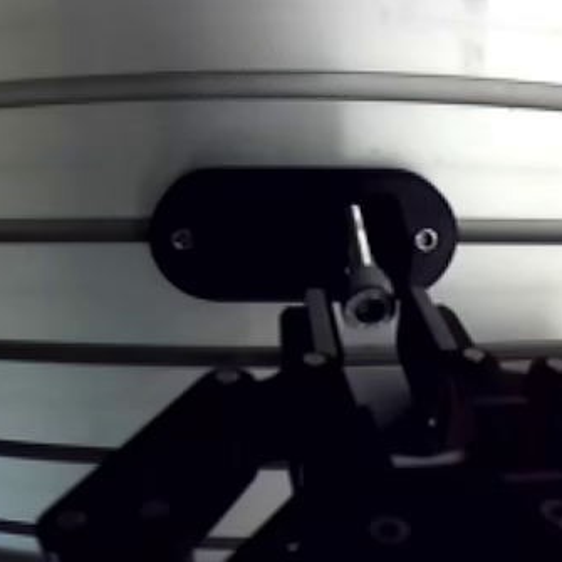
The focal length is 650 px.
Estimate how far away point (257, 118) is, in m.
0.211
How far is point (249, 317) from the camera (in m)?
0.235
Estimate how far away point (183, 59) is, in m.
0.204
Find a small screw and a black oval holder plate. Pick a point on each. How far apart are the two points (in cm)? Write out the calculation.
Small screw: pixel (426, 237), depth ≈ 21.5 cm
Black oval holder plate: pixel (247, 232), depth ≈ 21.3 cm
Offset in the image plane ≈ 6.1 cm
Depth offset = 21.5 - 21.3 = 0.2 cm
Total distance = √(offset in the image plane² + depth offset²) = √(6.1² + 0.2²) = 6.1 cm
